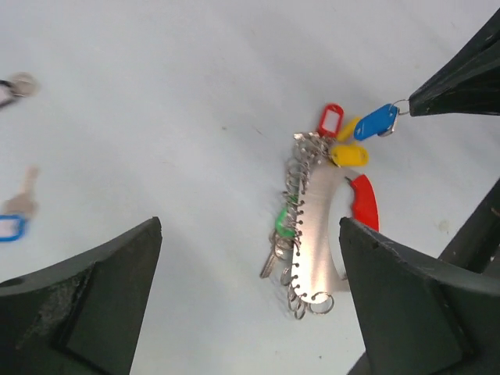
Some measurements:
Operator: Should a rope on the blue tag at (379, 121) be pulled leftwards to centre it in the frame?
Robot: yes
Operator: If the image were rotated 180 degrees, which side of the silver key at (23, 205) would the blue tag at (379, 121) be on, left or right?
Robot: left
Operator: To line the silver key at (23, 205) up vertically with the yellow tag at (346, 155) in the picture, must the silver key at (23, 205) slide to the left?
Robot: no
